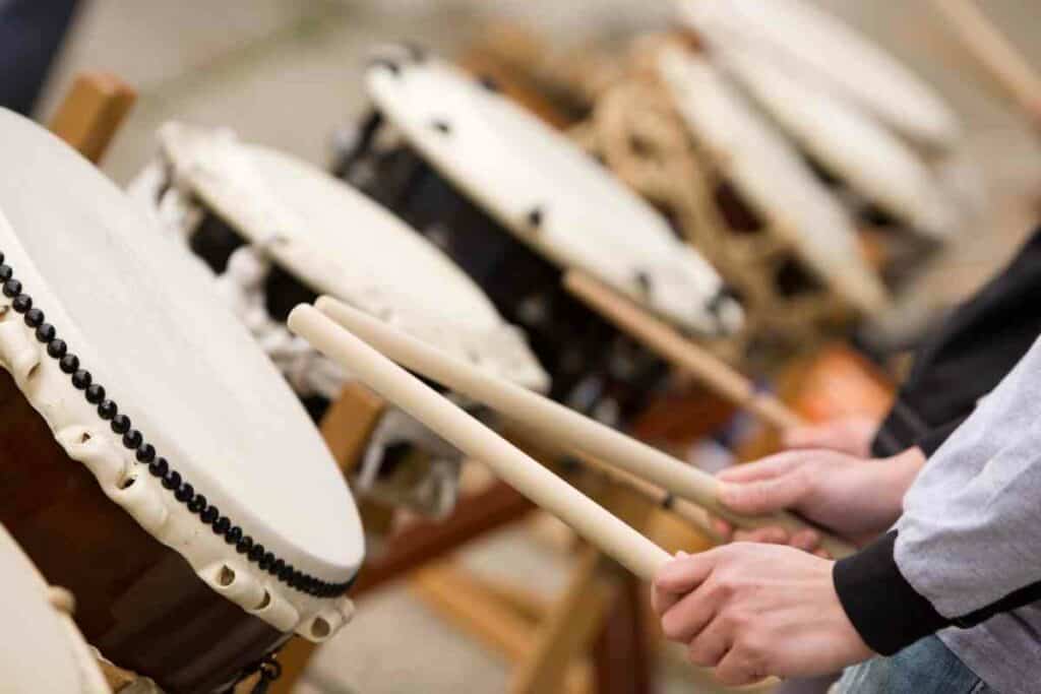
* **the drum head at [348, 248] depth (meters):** 1.864
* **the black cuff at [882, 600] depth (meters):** 1.408
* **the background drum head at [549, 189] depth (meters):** 2.107
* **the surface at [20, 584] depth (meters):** 1.343
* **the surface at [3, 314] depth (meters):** 1.442
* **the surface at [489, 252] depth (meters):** 2.066
